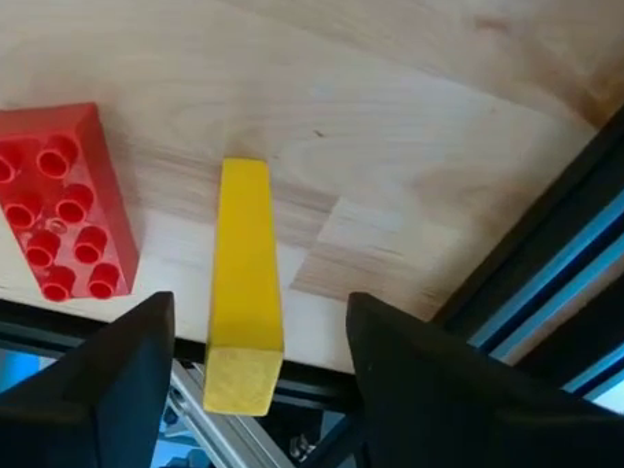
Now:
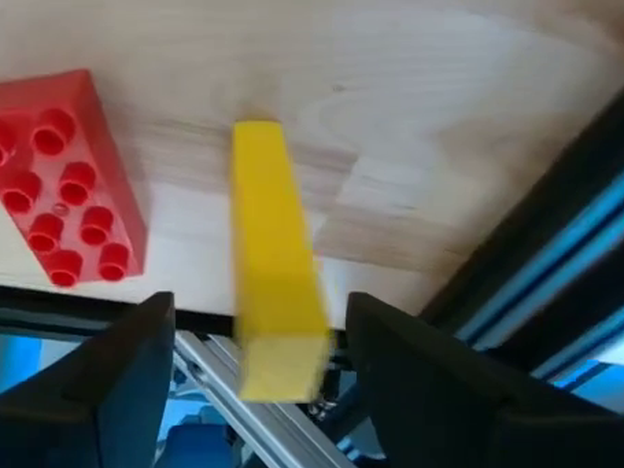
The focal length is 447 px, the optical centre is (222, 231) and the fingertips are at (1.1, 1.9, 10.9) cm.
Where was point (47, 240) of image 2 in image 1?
[43, 255]
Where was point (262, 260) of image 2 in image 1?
[228, 279]
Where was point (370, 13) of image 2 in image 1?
[350, 69]
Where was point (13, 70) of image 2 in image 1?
[28, 99]
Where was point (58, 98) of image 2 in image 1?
[66, 126]
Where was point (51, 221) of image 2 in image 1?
[49, 237]
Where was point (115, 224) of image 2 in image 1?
[108, 245]
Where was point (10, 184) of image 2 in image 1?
[14, 199]
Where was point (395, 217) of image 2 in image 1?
[373, 259]
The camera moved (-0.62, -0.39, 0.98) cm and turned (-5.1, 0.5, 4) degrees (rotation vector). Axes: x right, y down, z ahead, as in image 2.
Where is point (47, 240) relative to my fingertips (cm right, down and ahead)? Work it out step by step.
In image 1: (43, 255)
Lens distortion: small
Without the rotation = (43, 255) rotated by (5.1, -0.5, -4) degrees = (40, 228)
Disparity in y = 228 - 240 = -12 px
Pixels from centre = 228 - 231 = -3 px
Depth = (focal length · move down - pixels from centre · move ahead) / disparity = (447 · (-0.39) - (-3) · 0.98) / (-12) = (-174.33 - (-2.94)) / (-12) = -171.39 / (-12) = 14.3 cm
Right of the camera = (x - centre x) · depth / focal length = (47 - 222) · 14.3 / 447 = -5.6 cm
Down from the camera = (y - centre y) · depth / focal length = (240 - 231) · 14.3 / 447 = 0.3 cm
Offset = (right, down, depth) - fingertips = (-5.6, 0.3, 14.3) - (1.1, 1.9, 10.9) = (-6.7, -1.6, 3.4) cm
Between the fingers? no
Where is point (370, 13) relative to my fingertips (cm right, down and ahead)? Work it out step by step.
In image 1: (350, 69)
Lens distortion: small
Without the rotation = (350, 69) rotated by (5.1, -0.5, -4) degrees = (337, 14)
Disparity in x = 337 - 370 = -33 px
Pixels from centre = 337 - 222 = 115 px
Depth = (focal length · move right - pixels from centre · move ahead) / disparity = (447 · (-0.62) - 115 · 0.98) / (-33) = (-277.14 - 112.7) / (-33) = -389.84 / (-33) = 11.8 cm
Right of the camera = (x - centre x) · depth / focal length = (370 - 222) · 11.8 / 447 = 3.9 cm
Down from the camera = (y - centre y) · depth / focal length = (13 - 231) · 11.8 / 447 = -5.8 cm
Offset = (right, down, depth) - fingertips = (3.9, -5.8, 11.8) - (1.1, 1.9, 10.9) = (2.8, -7.7, 0.9) cm
Between the fingers? no
